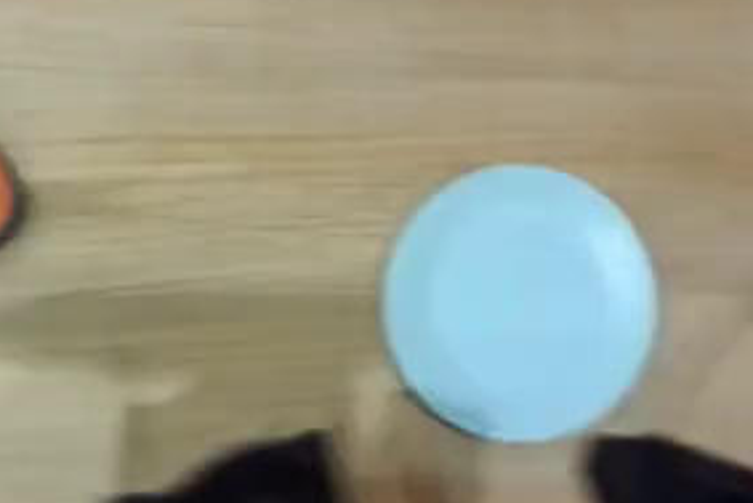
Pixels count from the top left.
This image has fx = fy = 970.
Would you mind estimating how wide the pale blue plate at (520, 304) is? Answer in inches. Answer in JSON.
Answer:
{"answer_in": 4.6}
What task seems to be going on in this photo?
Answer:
Picking up or placing a plate.
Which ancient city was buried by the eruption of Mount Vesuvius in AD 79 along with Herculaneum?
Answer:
Pompeii was buried by the eruption along with Herculaneum.
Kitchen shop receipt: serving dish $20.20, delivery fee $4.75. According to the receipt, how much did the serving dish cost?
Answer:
$20.20
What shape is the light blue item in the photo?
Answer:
The light blue item is round.
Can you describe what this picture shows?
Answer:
A light blue plate sits on a pale wooden surface near two dark gripper fingers, with part of an orange, dark-rimmed object at the left edge.
